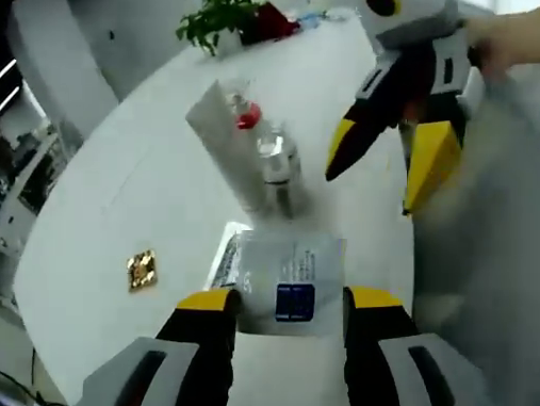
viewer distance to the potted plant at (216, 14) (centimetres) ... 64.6
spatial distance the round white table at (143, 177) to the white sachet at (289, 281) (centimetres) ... 45.4
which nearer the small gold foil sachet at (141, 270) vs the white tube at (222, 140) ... white tube
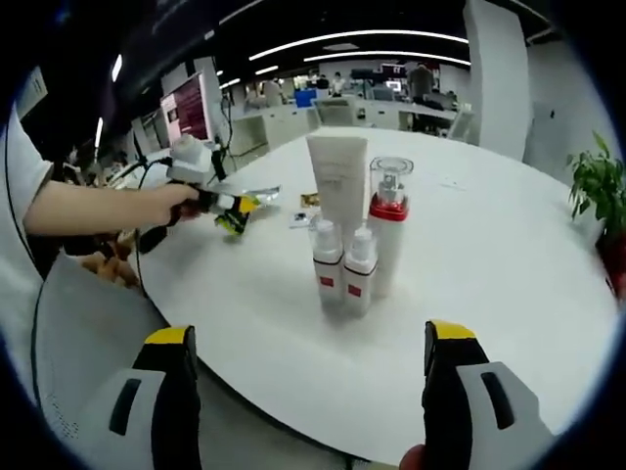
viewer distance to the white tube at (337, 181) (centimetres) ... 19.8
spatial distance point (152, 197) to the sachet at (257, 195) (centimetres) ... 23.8
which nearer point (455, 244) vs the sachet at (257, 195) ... point (455, 244)
